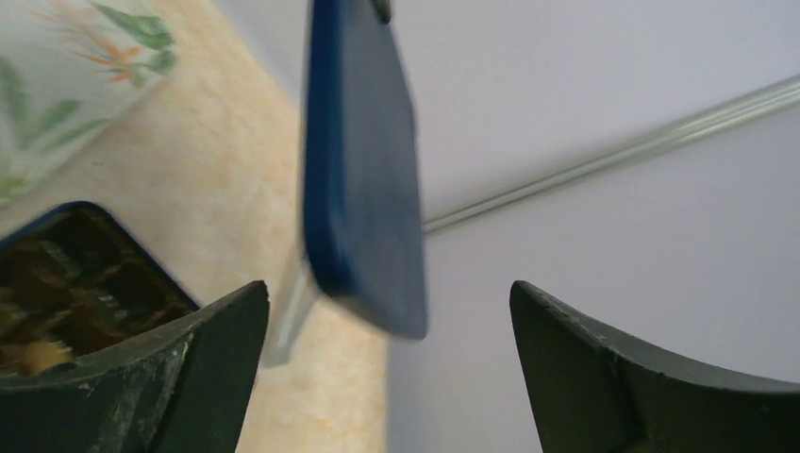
The distance separating the blue lid from the fingertips is 1.2 inches.
